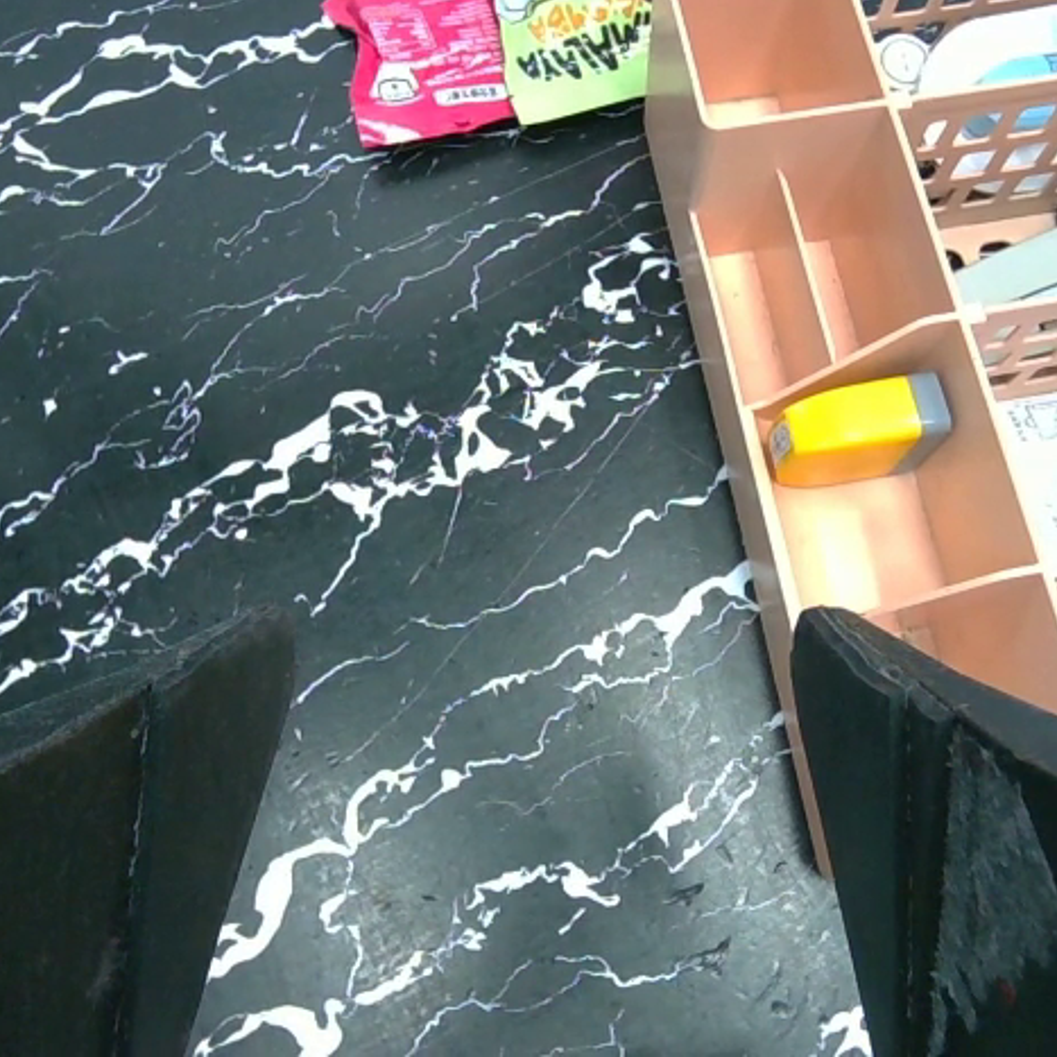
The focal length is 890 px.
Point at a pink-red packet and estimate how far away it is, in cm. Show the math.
Location: (426, 28)
Edge pixels: (359, 62), (500, 38)
Apparent size = √((500 − 359)² + (62 − 38)²) = 143 px
Actual size ≈ 6.3 cm
Distance = focal length × actual size / apparent size = 890 × 6.3 / 143 = 39.2 cm
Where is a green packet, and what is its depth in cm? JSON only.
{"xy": [573, 26], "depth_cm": 38.4}
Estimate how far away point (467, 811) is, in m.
0.312
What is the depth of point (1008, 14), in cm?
35.8
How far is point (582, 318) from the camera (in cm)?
36.5
